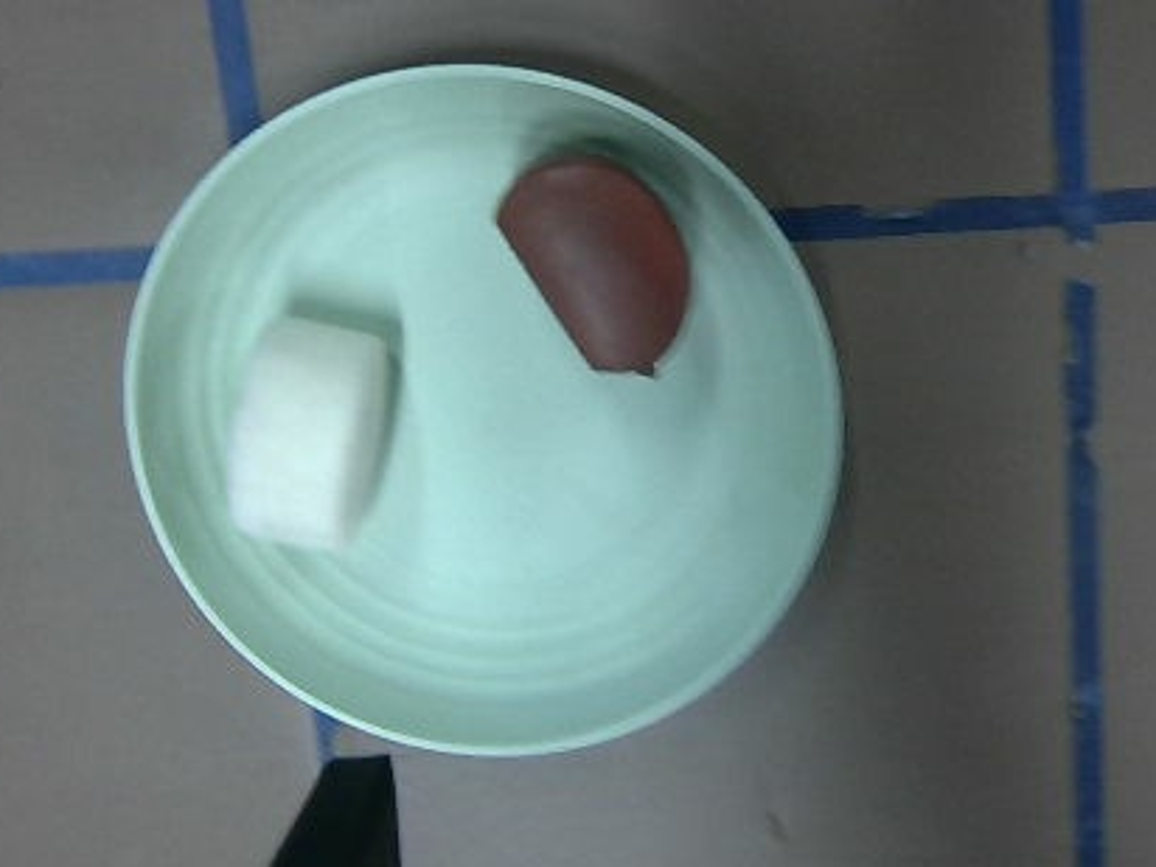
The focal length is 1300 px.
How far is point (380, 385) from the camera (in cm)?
37.3
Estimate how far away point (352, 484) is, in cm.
35.8
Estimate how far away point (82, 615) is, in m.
0.401
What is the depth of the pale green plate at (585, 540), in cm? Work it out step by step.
Physical size ≈ 19.8 cm
Edge pixels: (127, 411), (840, 411)
Size in the image = 840 - 127 = 713 px
Distance from the camera = focal length × physical size / size in the image = 1300 × 19.8 / 713 = 36.1 cm
